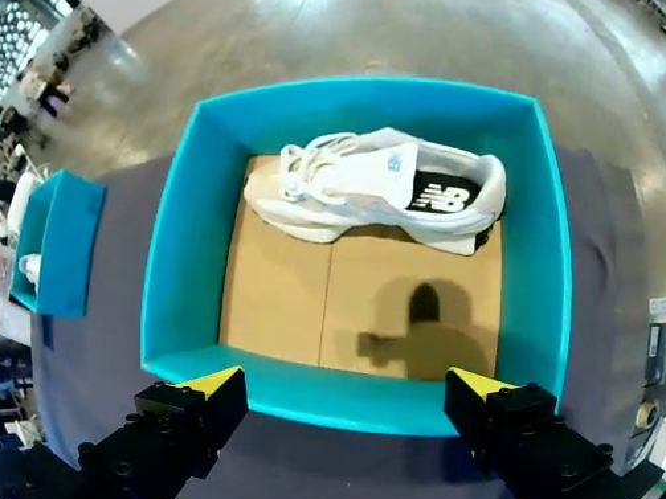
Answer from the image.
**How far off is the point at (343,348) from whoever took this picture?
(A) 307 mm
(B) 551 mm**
A

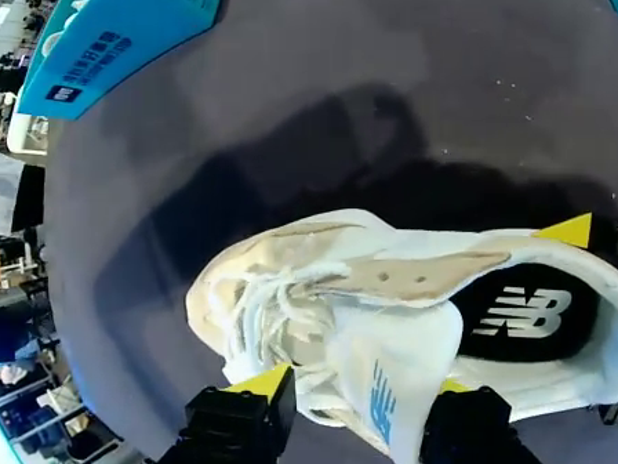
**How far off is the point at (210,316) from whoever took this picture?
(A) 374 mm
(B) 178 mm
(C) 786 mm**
B

